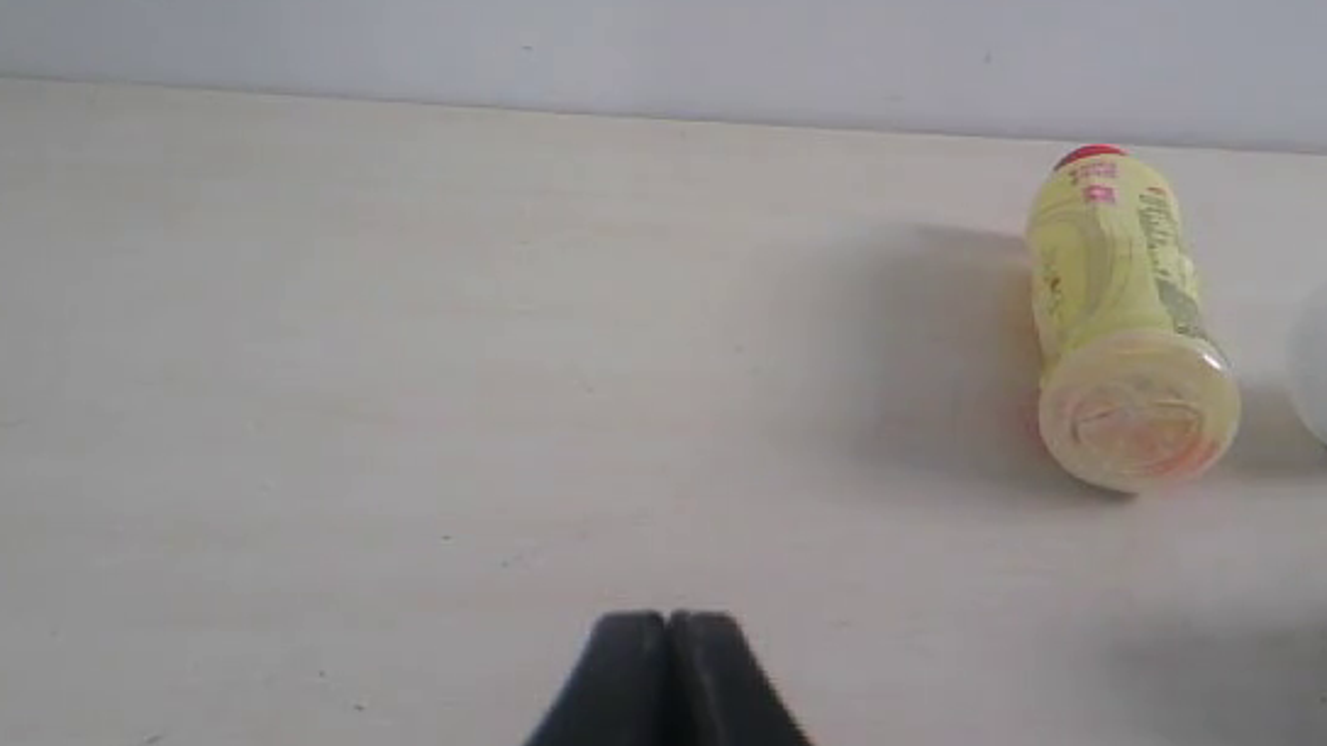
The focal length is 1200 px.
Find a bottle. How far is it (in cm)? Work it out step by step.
Location: (1140, 393)
Endpoints: (1038, 324), (1201, 313)
Apparent size = √((1201 − 1038)² + (324 − 313)²) = 163 px
True size ≈ 5.6 cm
Depth = focal length × true size / apparent size = 1200 × 5.6 / 163 = 41.2 cm
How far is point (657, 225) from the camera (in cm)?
54.8
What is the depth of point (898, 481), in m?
0.413
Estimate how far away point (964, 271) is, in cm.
53.5
